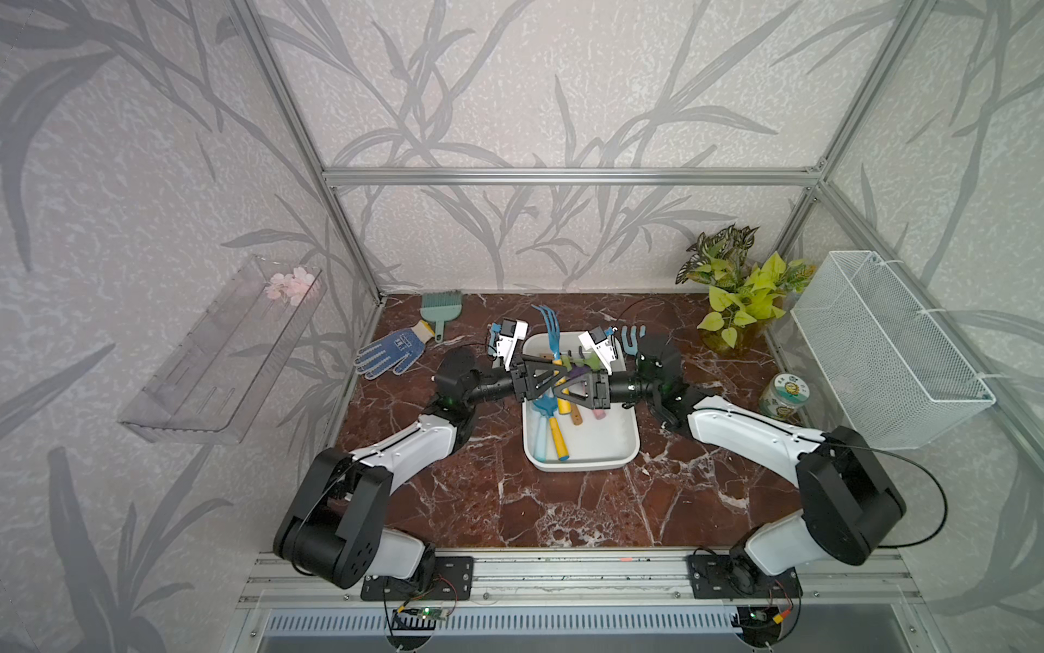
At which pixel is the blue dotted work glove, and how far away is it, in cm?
(404, 346), 109.9 cm
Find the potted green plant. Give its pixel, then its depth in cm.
(746, 294), 90.2 cm
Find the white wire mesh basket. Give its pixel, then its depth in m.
(892, 397), 0.944 m
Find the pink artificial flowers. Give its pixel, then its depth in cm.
(298, 287), 76.9 cm
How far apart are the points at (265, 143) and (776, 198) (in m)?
1.173
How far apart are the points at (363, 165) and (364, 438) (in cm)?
64.5
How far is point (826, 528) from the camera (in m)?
0.457
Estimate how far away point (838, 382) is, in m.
0.793
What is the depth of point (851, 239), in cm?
85.2
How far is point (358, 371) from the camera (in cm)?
105.1
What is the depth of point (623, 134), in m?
0.913
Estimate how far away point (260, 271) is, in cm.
78.4
